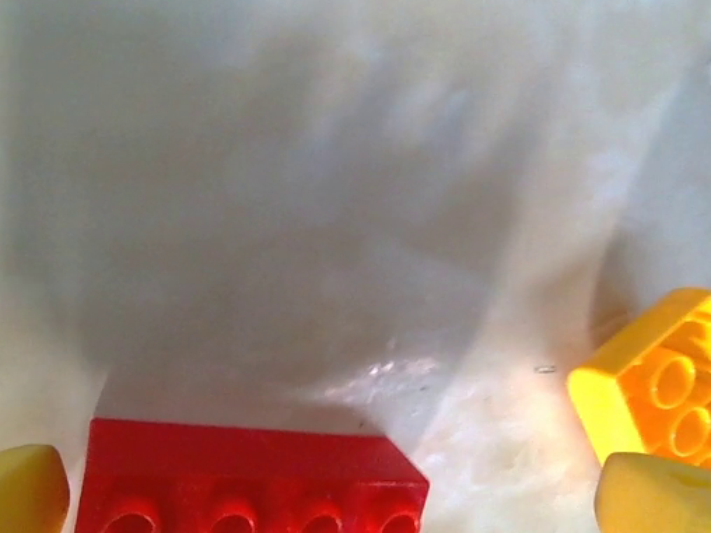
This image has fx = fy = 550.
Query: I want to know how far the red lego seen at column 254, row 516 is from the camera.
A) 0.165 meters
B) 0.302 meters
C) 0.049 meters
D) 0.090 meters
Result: D
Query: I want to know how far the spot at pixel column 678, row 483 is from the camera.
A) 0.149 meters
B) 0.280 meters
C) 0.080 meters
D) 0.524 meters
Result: C
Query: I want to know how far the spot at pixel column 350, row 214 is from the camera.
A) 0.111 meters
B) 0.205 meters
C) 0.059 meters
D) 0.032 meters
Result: A
